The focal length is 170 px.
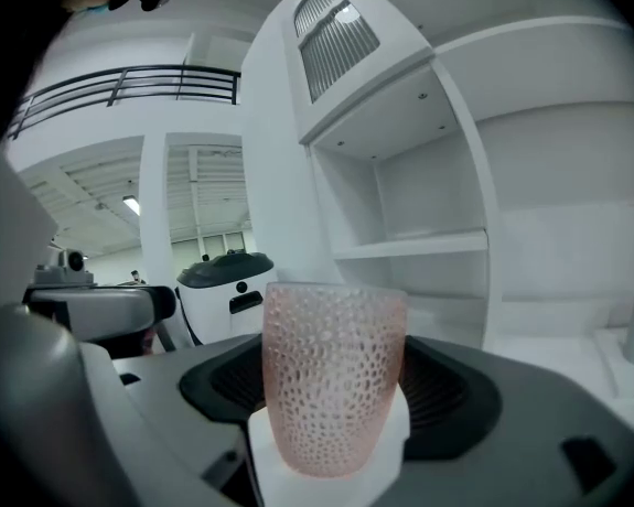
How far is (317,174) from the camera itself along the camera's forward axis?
325mm

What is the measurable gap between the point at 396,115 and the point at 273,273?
2.799ft

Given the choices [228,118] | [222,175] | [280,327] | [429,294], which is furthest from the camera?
[222,175]

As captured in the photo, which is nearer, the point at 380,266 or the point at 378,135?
the point at 378,135

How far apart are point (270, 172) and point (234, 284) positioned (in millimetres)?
756

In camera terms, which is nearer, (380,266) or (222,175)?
(380,266)

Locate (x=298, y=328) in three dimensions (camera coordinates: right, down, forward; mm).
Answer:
(-8, 30, 62)

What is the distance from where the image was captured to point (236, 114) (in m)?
1.43

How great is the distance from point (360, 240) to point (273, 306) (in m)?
0.34

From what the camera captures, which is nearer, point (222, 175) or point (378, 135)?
point (378, 135)

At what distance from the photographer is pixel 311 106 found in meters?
0.27

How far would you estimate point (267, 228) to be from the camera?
4.060 ft

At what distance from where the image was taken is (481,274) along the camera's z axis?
0.28 metres

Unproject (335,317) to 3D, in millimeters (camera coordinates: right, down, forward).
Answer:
(7, 24, 59)

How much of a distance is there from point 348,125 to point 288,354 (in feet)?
1.13

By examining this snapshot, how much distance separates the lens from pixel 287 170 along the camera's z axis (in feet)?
2.84

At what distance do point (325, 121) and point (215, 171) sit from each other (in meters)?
2.73

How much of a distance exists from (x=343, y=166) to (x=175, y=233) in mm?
5362

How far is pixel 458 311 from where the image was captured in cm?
32.5

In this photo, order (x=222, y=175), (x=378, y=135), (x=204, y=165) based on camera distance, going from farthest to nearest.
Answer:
(x=222, y=175) → (x=204, y=165) → (x=378, y=135)

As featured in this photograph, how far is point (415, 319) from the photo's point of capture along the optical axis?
1.330ft

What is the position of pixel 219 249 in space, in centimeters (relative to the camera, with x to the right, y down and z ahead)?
(-301.0, -13.0, 480.9)

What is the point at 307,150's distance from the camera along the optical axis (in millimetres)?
329
